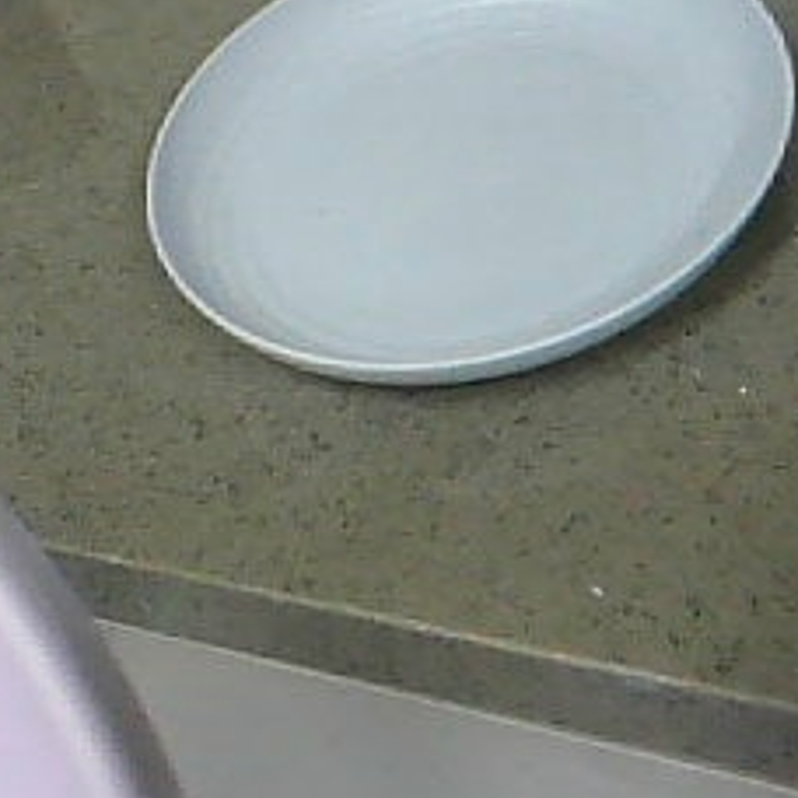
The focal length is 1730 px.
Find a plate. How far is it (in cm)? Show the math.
Position in the image: (488, 138)
Endpoints: (162, 255), (786, 47)
Span in pixels = sqrt((786 - 162)^2 + (255 - 47)^2) = 658 px
True span: about 21.6 cm
Depth = focal length * true span / span in pixels = 1730 * 21.6 / 658 = 56.8 cm
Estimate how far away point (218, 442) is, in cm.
57.5
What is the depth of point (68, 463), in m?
0.588
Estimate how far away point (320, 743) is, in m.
0.616
